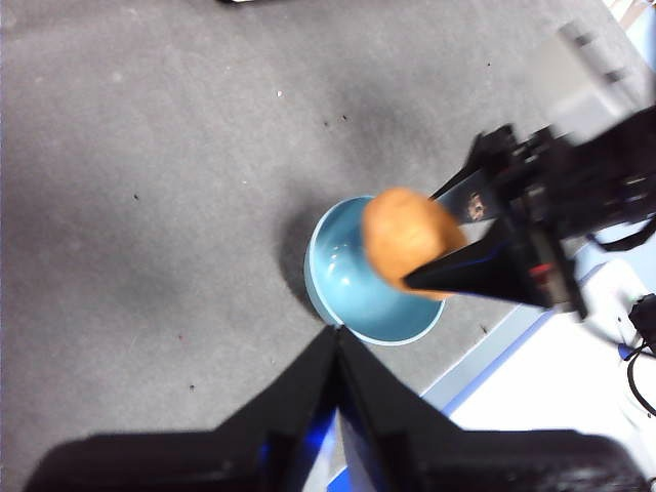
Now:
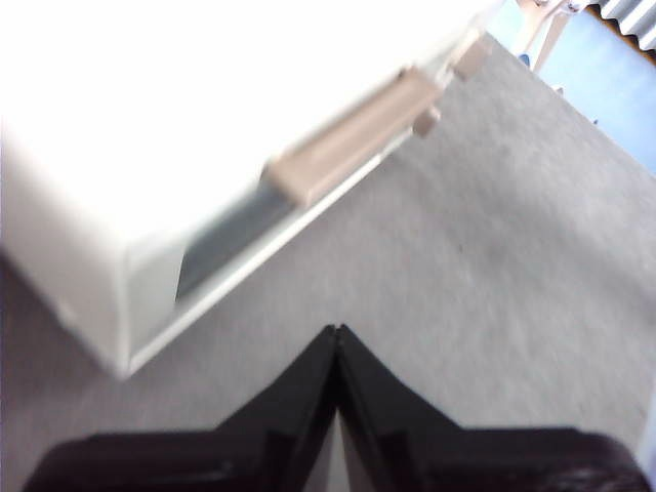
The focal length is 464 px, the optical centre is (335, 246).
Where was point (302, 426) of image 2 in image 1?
on the gripper
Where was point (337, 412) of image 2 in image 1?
on the gripper
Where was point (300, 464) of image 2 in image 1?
on the gripper
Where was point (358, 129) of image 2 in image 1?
out of view
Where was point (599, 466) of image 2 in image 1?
on the gripper
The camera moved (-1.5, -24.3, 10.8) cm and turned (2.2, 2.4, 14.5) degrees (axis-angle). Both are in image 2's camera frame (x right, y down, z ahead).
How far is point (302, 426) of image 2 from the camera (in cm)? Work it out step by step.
In image 1: it moves with the camera, so can't triangulate
Depth ≈ 8.0 cm
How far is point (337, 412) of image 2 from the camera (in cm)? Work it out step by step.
In image 1: it moves with the camera, so can't triangulate
Depth ≈ 12.0 cm
